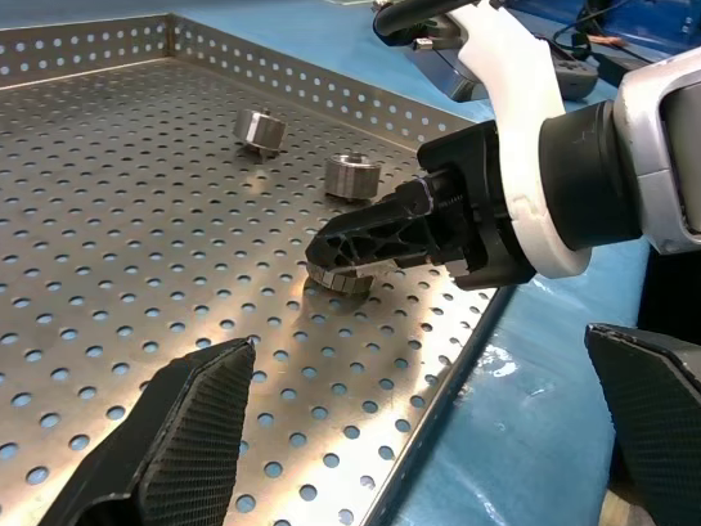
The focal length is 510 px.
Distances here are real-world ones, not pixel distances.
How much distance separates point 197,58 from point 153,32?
44 millimetres

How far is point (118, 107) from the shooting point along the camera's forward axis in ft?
1.253

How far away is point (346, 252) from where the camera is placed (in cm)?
22.2

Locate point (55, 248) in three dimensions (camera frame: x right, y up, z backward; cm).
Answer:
(-14.2, 0.7, -24.9)

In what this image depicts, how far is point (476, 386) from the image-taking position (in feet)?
0.725

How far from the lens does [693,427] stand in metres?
0.067

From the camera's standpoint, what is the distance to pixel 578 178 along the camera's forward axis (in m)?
0.151

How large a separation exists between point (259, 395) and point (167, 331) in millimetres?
53

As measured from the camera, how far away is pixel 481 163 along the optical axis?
0.557 feet

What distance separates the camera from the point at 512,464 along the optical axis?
19.5 centimetres

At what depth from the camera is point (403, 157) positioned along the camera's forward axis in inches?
15.55

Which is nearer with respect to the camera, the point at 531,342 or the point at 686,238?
the point at 686,238

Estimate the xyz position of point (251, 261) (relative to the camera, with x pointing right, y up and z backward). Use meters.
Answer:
(-0.051, 0.000, -0.265)

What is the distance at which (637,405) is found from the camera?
82 millimetres

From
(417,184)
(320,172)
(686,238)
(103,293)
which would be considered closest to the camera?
(686,238)

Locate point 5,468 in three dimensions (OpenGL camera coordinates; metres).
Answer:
(-0.110, -0.066, -0.163)

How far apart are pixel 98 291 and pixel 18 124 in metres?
0.179

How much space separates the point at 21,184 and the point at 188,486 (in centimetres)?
27.8

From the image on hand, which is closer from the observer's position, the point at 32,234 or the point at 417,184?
the point at 417,184

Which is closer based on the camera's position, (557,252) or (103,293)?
(557,252)

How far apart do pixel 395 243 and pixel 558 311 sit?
12.5cm

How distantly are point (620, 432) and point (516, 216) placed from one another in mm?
86

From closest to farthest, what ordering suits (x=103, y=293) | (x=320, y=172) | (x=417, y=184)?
(x=417, y=184) → (x=103, y=293) → (x=320, y=172)
